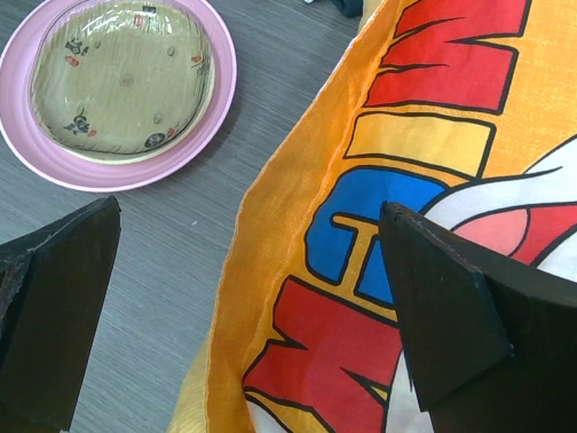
**If a hand at the photo's centre reaches for the large pink plate at [40, 155], does it go right or left?**
Left

**Were the large pink plate at [40, 155] exchanged with an item placed at the very middle of the picture, in which direction, right or left, would the large pink plate at [40, 155] be carried?**
Right

